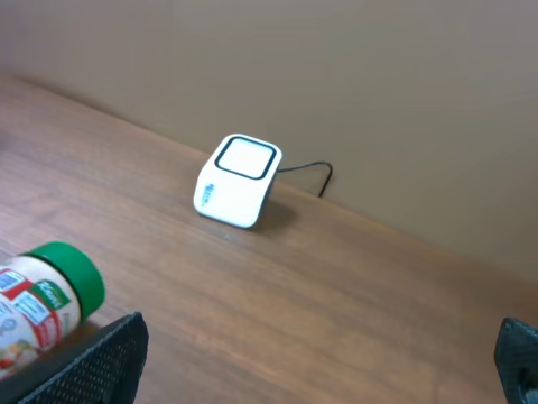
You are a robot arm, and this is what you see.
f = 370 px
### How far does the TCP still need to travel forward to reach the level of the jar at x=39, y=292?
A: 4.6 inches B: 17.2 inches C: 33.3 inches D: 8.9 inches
A

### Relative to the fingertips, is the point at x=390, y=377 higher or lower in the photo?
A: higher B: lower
B

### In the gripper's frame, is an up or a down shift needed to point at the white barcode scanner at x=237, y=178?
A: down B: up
A

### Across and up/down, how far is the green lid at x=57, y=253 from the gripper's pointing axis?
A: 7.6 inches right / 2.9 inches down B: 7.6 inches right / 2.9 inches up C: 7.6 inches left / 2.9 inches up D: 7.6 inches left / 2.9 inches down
D

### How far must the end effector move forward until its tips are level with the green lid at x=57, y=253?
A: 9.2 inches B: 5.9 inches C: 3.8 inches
B

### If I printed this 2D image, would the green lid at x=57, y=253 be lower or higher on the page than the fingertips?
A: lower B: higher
B

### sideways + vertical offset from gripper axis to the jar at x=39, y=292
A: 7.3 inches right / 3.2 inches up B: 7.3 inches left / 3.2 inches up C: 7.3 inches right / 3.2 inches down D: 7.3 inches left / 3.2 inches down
D

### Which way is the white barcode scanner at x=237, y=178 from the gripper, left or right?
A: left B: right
A

